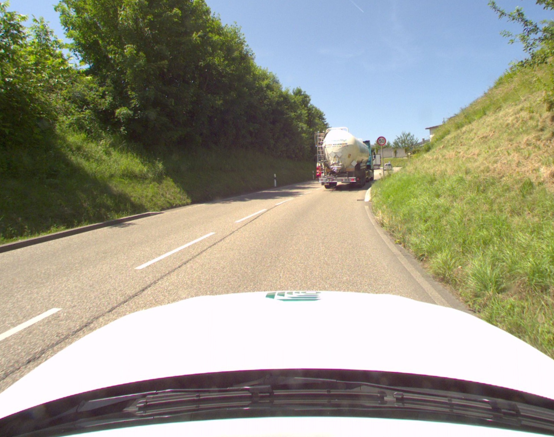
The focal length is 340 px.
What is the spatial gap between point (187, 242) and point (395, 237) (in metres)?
4.31

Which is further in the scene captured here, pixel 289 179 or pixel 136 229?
pixel 289 179

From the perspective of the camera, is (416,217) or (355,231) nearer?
(416,217)

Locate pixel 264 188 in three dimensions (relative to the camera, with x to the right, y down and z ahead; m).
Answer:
(-0.98, -2.41, 26.43)

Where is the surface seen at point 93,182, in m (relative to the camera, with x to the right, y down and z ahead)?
(-6.55, -1.32, 12.32)

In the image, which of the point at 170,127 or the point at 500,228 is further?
the point at 170,127

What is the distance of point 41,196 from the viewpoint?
389 inches

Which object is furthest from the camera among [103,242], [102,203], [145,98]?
[145,98]

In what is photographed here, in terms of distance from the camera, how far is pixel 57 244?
7.46 meters

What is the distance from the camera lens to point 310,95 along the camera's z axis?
167ft

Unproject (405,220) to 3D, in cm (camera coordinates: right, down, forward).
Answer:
(255, 2, 674)

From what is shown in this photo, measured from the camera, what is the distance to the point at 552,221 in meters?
3.75

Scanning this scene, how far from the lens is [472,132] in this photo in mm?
12275

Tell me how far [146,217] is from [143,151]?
7141 mm

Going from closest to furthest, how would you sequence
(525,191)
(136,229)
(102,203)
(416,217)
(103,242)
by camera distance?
(525,191) < (416,217) < (103,242) < (136,229) < (102,203)

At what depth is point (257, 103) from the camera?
28813mm

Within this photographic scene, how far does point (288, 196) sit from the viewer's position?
18.2 meters

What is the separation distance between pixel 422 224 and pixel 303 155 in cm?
4305

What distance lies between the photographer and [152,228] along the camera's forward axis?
9.10 meters

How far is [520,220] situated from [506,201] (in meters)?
0.76

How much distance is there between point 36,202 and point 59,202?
634 mm

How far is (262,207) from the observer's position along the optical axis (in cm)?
1308

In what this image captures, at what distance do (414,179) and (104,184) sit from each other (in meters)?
10.8
